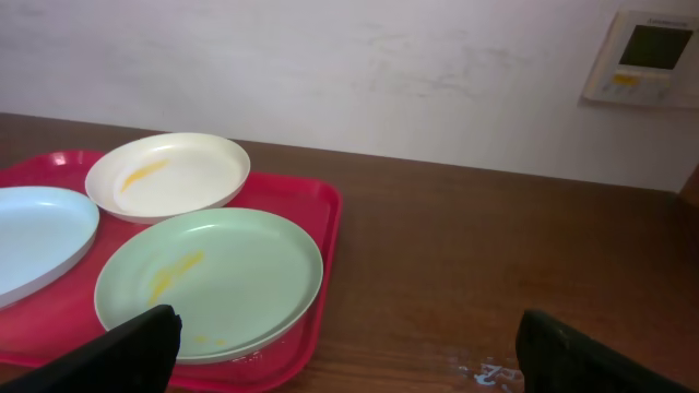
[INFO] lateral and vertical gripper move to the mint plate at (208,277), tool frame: 13.0 cm left; 13.6 cm down
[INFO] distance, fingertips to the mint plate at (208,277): 27.1 cm
